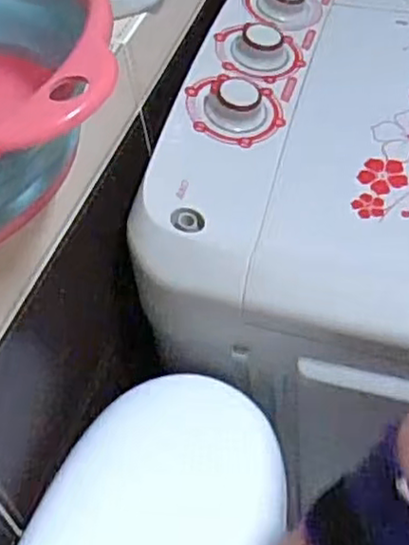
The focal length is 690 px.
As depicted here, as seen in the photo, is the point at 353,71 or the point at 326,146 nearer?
the point at 326,146

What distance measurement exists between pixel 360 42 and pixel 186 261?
32.5 cm

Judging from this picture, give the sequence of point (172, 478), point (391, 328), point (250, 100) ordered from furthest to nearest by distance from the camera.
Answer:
point (250, 100) > point (172, 478) > point (391, 328)

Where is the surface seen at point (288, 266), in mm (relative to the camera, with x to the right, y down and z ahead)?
(64, -6, 526)

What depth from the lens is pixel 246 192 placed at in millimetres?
565

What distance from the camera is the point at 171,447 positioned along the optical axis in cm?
55.8

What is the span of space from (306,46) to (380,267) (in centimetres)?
28.1

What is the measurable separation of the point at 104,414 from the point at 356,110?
1.111ft

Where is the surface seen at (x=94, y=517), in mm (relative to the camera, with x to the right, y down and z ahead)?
(-79, 173, 537)

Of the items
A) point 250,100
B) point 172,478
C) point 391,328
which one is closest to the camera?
point 391,328

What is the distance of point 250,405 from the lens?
1.855 ft

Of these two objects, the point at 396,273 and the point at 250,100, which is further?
the point at 250,100

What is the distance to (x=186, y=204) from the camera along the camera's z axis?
1.811 feet

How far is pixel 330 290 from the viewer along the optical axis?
1.684 ft

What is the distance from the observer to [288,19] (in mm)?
702

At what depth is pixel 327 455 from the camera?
623mm

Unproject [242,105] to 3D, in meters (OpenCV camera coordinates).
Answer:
(0.034, -0.149, 0.602)

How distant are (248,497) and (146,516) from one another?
7.6 centimetres

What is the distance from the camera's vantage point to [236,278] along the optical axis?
0.522 metres

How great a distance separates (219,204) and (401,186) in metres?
0.150

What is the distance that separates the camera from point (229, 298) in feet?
1.708

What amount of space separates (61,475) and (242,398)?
0.483 ft

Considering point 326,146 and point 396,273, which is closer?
point 396,273
